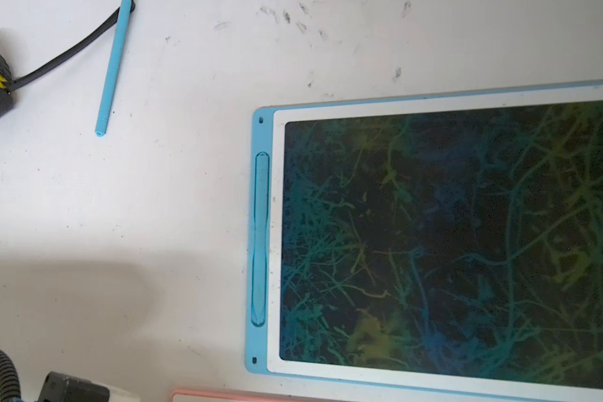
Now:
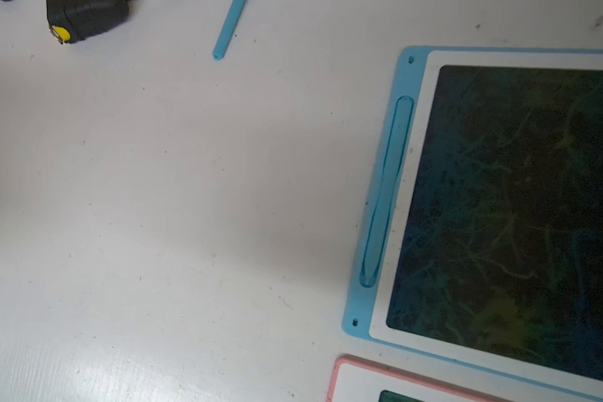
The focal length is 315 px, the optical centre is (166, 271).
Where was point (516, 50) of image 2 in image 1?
[341, 102]
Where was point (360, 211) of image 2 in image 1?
[242, 257]
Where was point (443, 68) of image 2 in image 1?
[287, 125]
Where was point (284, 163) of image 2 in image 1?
[173, 224]
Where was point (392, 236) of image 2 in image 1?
[271, 277]
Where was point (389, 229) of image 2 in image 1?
[268, 272]
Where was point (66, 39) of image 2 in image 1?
out of view
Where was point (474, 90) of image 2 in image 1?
[314, 140]
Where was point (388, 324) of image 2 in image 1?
[281, 356]
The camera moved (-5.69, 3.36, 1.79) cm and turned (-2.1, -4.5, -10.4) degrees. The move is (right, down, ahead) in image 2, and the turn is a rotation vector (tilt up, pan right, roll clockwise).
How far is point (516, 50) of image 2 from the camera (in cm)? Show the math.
Match in image 1: (341, 102)
Lens distortion: small, but non-square pixels can throw off triangulation
Depth by eye ≈ 20.1 cm
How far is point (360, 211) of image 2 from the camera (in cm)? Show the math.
Match in image 1: (242, 257)
Lens distortion: small
With the camera's turn undone = (242, 257) rotated by (2.1, 4.5, 10.4) degrees = (271, 262)
Disparity in x = 271 - 360 = -89 px
Pixels from centre = 271 - 166 = 105 px
Depth = (focal length · move right - pixels from centre · move ahead) / disparity = (315 · (-5.69) - 105 · 1.79) / (-89) = (-1792.35 - 187.95) / (-89) = -1980.3 / (-89) = 22.3 cm
